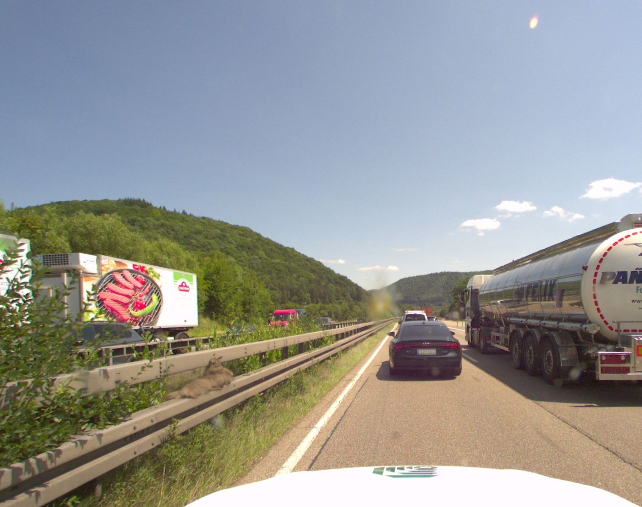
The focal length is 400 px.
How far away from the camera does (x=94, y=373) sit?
10.3ft

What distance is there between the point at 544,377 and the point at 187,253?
53014 mm

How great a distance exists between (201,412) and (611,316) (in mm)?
6467

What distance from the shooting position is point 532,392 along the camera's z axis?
685 centimetres

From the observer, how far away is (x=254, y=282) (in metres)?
67.5

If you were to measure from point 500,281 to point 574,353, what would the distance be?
655cm

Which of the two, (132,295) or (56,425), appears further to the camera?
(132,295)

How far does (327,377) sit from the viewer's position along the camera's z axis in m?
8.95

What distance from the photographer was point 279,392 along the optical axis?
23.0ft

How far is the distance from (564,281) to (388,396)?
4353mm

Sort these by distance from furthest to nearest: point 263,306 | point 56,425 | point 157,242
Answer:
point 263,306, point 157,242, point 56,425

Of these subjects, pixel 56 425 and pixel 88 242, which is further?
pixel 88 242

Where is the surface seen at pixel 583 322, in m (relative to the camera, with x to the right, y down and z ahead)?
(5.48, 1.36, 7.34)

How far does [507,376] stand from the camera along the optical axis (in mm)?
8774

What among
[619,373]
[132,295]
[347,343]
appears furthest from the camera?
[132,295]

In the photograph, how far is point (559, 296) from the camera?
773cm

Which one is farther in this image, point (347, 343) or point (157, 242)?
point (157, 242)

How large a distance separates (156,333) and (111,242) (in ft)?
118

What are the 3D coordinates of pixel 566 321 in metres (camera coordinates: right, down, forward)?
(5.26, 1.37, 7.62)

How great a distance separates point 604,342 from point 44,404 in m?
9.21

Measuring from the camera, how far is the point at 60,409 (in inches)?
116

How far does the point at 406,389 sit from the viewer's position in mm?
7720

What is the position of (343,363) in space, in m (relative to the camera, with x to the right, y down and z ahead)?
(0.70, 3.18, 11.43)
